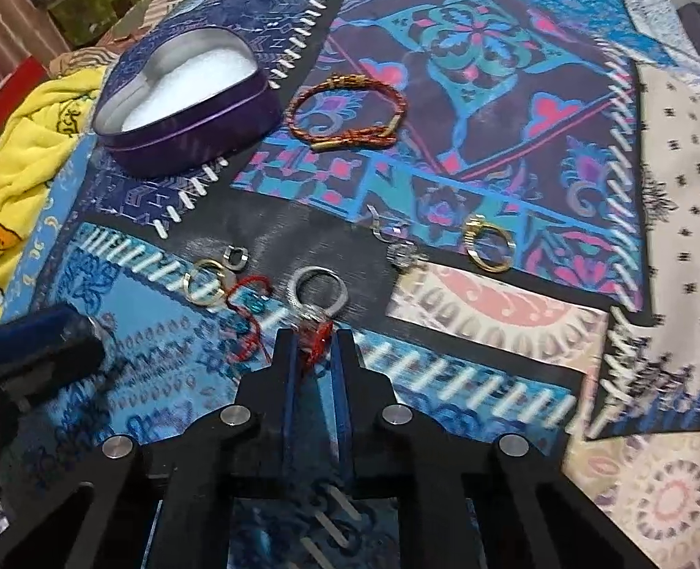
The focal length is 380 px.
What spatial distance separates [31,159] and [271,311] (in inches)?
17.31

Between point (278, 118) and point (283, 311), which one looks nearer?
point (283, 311)

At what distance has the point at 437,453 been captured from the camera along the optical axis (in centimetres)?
6.8

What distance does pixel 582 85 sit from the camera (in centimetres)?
15.5

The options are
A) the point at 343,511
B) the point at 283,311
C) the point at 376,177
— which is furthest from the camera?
the point at 376,177

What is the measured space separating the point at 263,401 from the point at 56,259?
181mm

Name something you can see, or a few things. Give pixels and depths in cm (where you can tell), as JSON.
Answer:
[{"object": "orange braided bracelet", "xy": [347, 114]}, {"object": "small silver clasp", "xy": [235, 258], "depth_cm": 14.6}, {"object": "thin gold ring", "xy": [206, 281]}, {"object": "jewelled silver ring", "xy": [316, 298]}]

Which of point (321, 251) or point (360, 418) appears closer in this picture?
point (360, 418)

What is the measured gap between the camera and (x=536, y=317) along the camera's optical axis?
128mm

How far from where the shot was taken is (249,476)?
6.3cm

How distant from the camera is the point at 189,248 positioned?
149 mm

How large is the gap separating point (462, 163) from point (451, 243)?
0.141ft

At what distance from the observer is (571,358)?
119 mm

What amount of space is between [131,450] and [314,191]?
12.3cm

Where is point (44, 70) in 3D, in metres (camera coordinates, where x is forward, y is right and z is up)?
(0.743, -0.939, 0.653)

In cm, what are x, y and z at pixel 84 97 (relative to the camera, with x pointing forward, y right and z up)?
(36.5, -35.0, 24.5)

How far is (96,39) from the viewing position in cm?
108.8

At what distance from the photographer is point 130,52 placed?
242 mm
